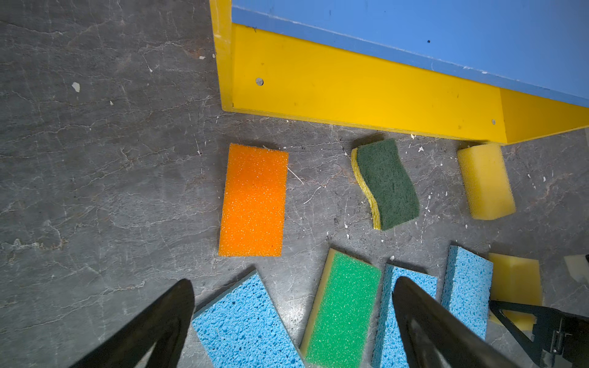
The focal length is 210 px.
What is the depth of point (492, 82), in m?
0.193
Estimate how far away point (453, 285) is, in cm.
29.8
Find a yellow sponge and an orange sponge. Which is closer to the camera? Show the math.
Yellow sponge: at (485, 181), depth ≈ 32.8 cm
Orange sponge: at (253, 200), depth ≈ 23.0 cm
Depths: 23.0 < 32.8
Closer: orange sponge
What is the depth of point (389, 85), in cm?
31.7
